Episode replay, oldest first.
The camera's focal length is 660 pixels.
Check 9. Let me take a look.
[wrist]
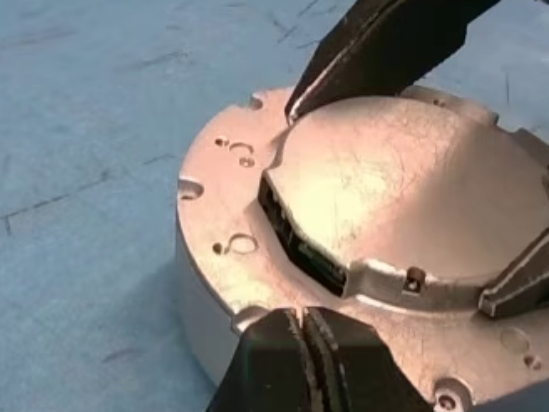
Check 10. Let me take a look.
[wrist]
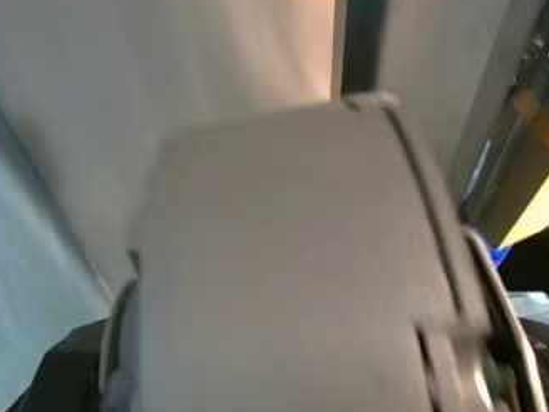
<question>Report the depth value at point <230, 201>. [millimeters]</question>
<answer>73 millimeters</answer>
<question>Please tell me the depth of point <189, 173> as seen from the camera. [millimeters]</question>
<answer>76 millimeters</answer>
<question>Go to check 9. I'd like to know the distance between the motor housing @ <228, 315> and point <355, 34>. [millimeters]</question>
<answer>69 millimeters</answer>
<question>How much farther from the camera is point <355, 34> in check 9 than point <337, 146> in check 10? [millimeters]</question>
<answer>68 millimeters</answer>
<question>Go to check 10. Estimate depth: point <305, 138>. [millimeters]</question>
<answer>80 millimeters</answer>
